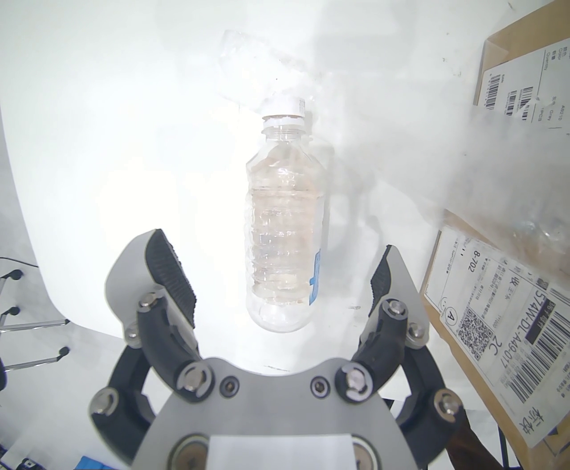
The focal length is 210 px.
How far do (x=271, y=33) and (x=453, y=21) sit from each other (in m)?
0.136

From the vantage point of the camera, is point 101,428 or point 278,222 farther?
point 278,222

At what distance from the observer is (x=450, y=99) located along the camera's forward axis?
0.156 m

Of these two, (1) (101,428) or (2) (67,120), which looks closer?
(1) (101,428)

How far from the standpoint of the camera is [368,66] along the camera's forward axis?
155 mm

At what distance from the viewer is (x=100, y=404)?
61 millimetres

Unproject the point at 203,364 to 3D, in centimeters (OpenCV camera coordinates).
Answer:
(-2.1, 3.7, 6.0)

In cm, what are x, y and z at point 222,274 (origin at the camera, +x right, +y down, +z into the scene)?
(-6.4, 4.4, 24.5)

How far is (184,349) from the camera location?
69 millimetres

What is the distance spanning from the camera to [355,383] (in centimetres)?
5.5

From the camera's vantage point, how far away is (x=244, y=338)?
27.8cm

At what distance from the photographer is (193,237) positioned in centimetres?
23.2

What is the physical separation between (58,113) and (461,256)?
0.397 m

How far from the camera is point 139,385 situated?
0.075 meters

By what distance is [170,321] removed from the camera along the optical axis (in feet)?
0.248

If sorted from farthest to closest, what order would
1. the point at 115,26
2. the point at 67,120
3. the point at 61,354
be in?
the point at 61,354 > the point at 67,120 > the point at 115,26

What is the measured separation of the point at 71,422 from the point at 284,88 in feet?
10.250

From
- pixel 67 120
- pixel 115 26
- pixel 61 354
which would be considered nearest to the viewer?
pixel 115 26

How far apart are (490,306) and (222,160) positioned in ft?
0.763

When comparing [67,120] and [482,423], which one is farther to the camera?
[482,423]

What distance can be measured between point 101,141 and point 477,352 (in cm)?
36.6

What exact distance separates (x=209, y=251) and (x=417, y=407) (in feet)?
0.700

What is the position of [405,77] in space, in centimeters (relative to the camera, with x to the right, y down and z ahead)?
(9.8, -12.2, 15.5)
